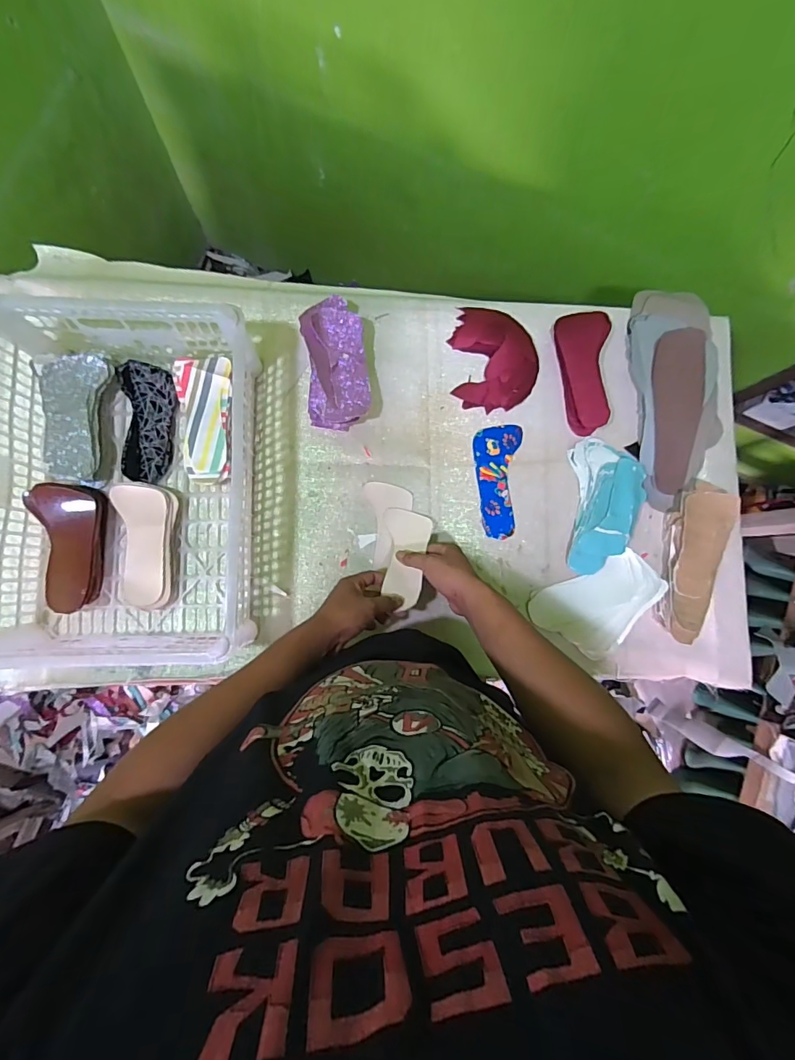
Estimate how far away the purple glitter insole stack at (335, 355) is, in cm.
70.5
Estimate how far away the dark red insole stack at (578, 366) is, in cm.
74.2
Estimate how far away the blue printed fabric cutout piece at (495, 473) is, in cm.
73.4
